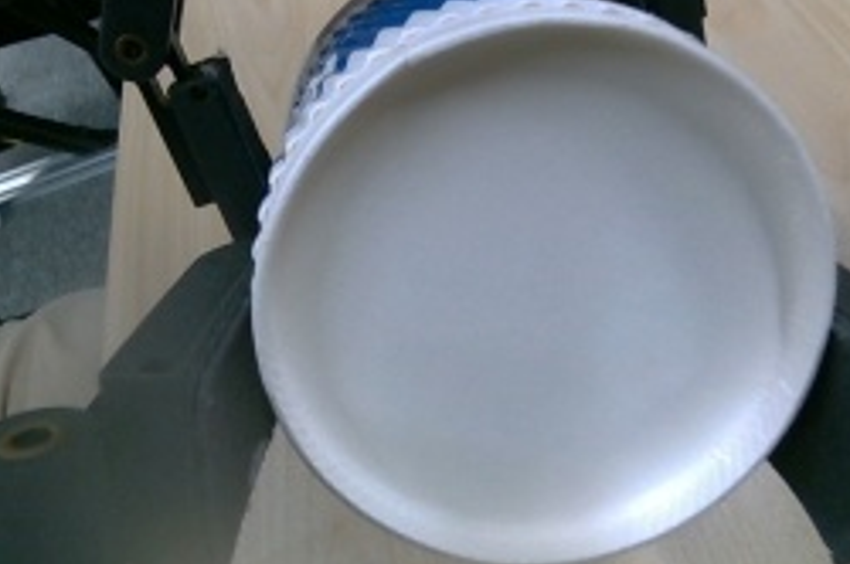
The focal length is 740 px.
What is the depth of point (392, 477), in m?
0.076
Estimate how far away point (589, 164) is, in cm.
7.0
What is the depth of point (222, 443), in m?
0.072
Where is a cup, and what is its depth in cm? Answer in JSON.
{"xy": [545, 242], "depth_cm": 7.2}
